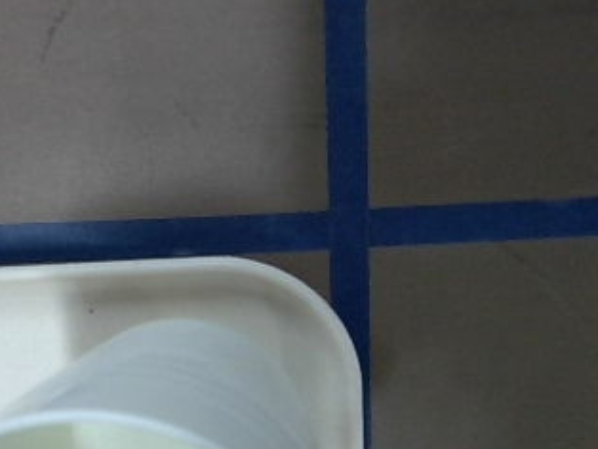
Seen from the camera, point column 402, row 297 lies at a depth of 0.225 m.
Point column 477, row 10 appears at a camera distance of 0.213 m.
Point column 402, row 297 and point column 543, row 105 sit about 0.058 m from each other.
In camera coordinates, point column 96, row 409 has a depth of 0.139 m.
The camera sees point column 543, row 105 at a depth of 0.218 m.
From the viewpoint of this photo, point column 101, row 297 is 0.218 m away.
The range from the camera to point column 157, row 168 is 0.216 m.
